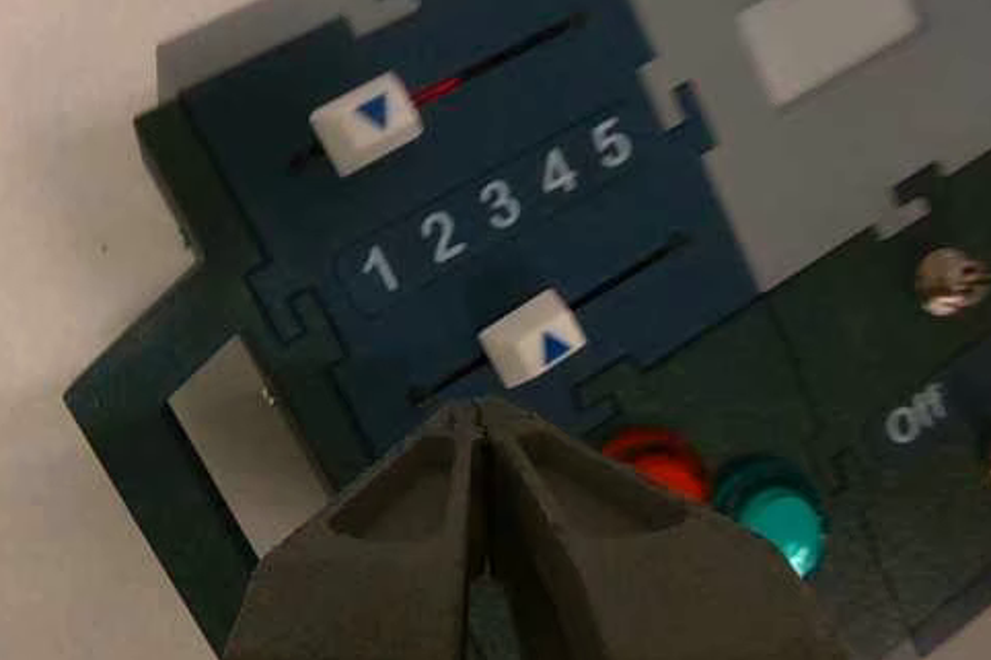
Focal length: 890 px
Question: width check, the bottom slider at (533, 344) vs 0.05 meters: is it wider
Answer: No.

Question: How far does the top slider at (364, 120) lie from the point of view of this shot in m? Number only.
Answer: 0.168

